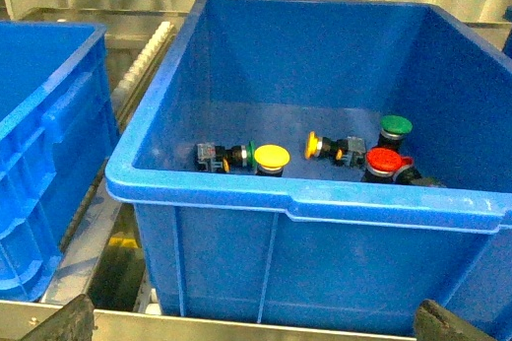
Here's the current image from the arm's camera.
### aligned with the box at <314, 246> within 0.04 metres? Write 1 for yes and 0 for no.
0

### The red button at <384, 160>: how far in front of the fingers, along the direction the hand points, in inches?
That'd be 14.7 inches.

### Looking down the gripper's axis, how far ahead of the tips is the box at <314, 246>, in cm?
The box at <314, 246>: 14.2 centimetres.

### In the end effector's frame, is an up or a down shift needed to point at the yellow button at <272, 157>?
It's down in the gripper's frame.

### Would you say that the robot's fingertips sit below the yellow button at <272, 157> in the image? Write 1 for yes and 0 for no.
1.

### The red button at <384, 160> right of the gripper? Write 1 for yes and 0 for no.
1

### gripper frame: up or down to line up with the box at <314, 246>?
It's down in the gripper's frame.

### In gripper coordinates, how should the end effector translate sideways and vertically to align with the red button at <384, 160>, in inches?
Shift 7.8 inches right and 4.1 inches down.

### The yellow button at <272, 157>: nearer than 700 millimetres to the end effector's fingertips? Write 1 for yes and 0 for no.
1

